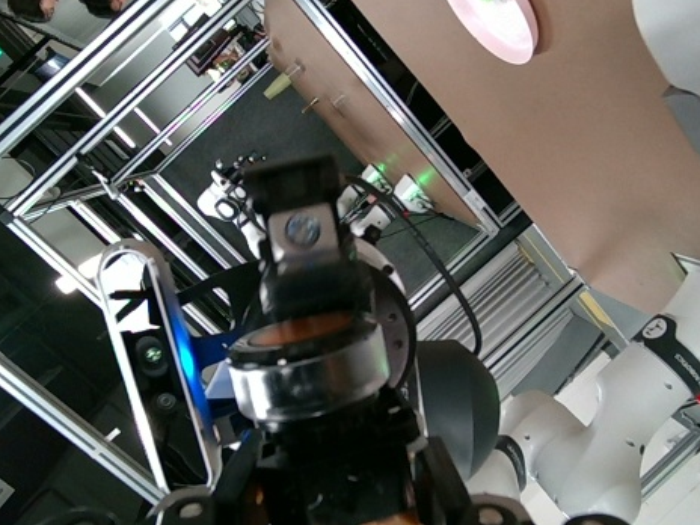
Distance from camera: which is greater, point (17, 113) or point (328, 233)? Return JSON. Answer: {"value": "point (17, 113)"}
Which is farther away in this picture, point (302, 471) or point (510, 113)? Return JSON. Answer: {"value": "point (510, 113)"}
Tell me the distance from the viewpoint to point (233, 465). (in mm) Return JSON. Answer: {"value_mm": 142}
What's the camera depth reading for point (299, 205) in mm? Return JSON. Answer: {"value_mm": 177}
